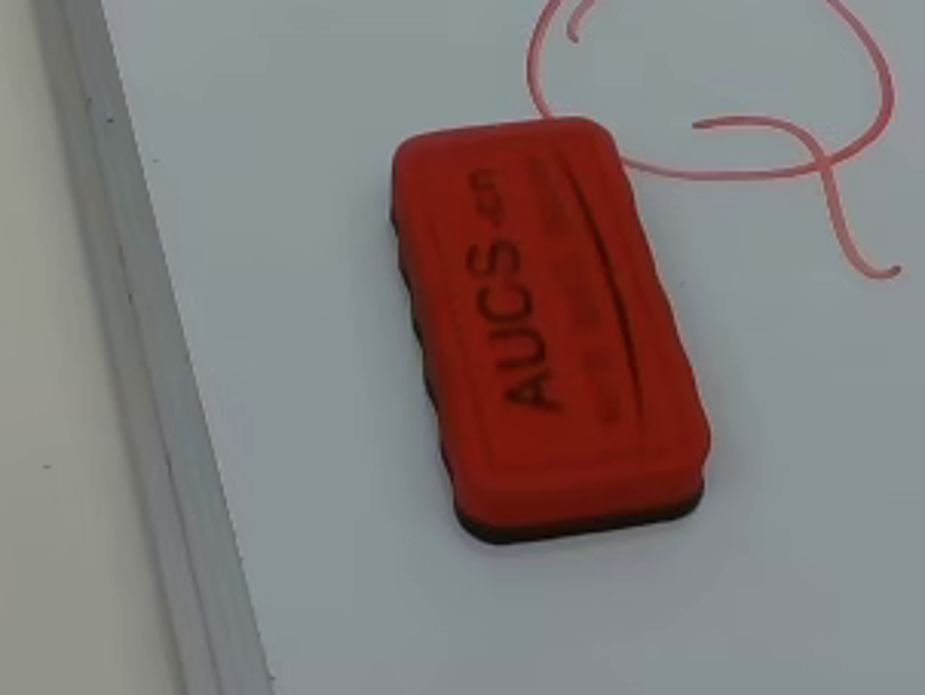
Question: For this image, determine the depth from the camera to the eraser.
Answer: 17.0 in

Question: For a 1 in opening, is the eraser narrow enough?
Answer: no

